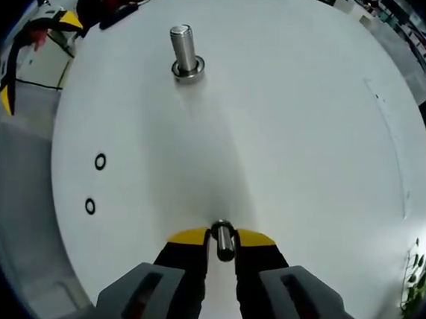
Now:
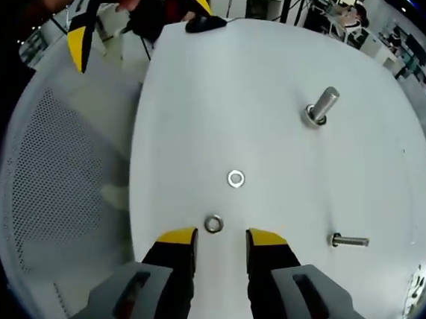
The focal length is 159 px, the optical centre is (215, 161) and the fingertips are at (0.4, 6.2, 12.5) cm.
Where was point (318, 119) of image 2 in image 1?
[190, 70]
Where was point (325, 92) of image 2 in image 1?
[170, 33]
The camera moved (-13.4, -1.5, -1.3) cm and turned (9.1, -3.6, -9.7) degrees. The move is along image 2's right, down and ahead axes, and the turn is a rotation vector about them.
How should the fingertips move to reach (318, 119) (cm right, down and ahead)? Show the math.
Match in image 1: (190, 70)
Lens distortion: too large to triangulate
Estimated depth ≈ 17.0 cm
Right of the camera ≈ 13.4 cm
Down from the camera ≈ -5.5 cm
From the fingertips = (right, down, depth) - fingertips = (13.4, -5.5, 17.0) - (0.4, 6.2, 12.5) = (13.0, -11.7, 4.5) cm
Would closing now pinch that exact spot? no
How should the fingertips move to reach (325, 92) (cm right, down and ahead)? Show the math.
Match in image 1: (170, 33)
Lens distortion: too large to triangulate
Estimated depth ≈ 13.6 cm
Right of the camera ≈ 12.6 cm
Down from the camera ≈ -7.9 cm
From the fingertips = (right, down, depth) - fingertips = (12.6, -7.9, 13.6) - (0.4, 6.2, 12.5) = (12.2, -14.1, 1.1) cm
Would closing now pinch that exact spot? no
